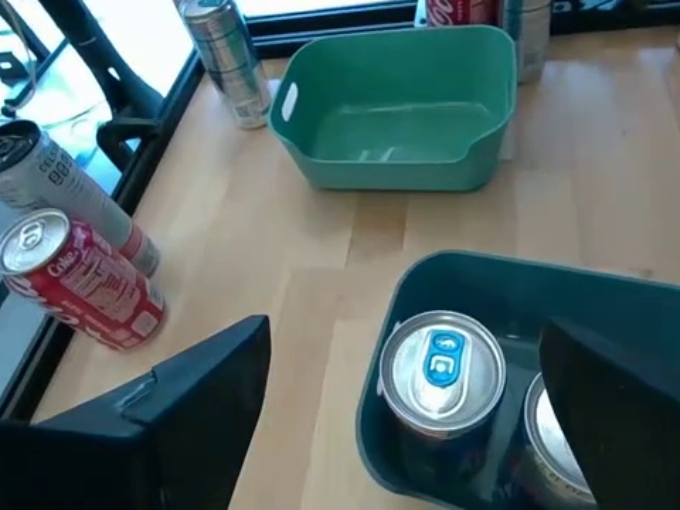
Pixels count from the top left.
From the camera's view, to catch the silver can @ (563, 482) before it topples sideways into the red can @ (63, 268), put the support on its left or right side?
Left
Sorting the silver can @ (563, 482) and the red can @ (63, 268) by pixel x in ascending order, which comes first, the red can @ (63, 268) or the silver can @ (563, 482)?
The red can
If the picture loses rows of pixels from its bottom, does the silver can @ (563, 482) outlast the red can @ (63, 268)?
No
